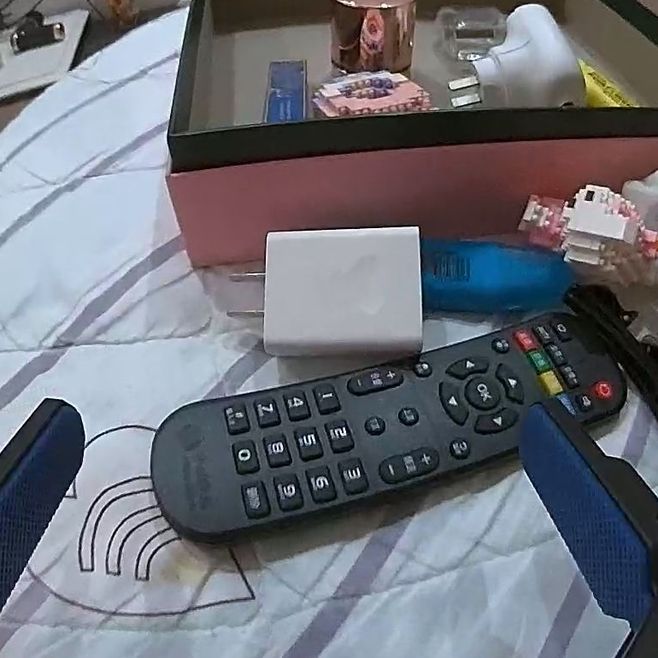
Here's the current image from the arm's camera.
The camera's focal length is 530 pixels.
Please determine how far apart the black remote @ [240, 466] and the dark-rimmed pink box @ [449, 173] are. -> approximately 12.1 centimeters
How far should the jaws open to grab the white charger @ [340, 292]? -> approximately 4.8 centimeters
What is the distance between the camera and the dark-rimmed pink box? -> approximately 18.2 centimeters
